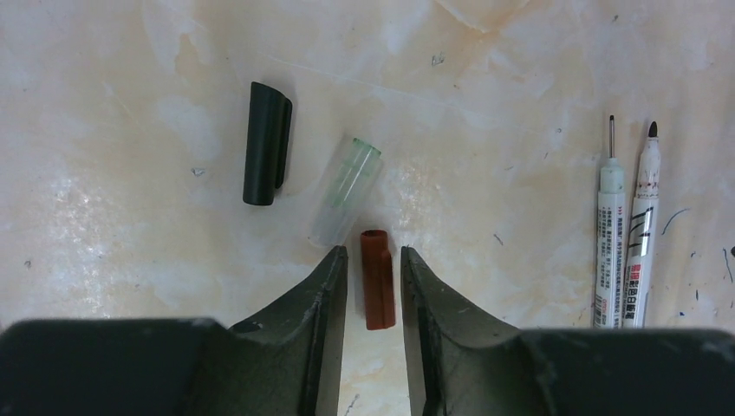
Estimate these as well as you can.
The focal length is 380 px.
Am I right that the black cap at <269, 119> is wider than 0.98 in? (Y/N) N
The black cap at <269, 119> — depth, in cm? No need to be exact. 13 cm
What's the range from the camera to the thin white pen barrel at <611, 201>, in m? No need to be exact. 0.17 m
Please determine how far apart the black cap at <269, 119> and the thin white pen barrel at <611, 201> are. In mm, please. 155 mm
